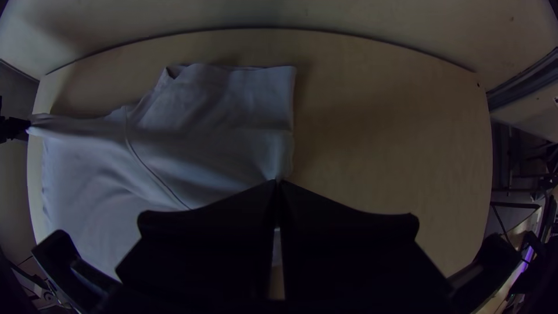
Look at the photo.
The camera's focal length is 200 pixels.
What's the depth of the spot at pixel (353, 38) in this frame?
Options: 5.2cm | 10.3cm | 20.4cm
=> 20.4cm
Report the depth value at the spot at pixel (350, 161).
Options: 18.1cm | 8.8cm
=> 18.1cm
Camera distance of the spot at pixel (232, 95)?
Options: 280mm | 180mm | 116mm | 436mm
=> 180mm
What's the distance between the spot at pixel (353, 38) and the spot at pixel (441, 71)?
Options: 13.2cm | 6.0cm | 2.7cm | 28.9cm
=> 13.2cm
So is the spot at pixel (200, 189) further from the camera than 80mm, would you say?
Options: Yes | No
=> Yes
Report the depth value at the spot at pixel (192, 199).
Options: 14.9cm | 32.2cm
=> 14.9cm
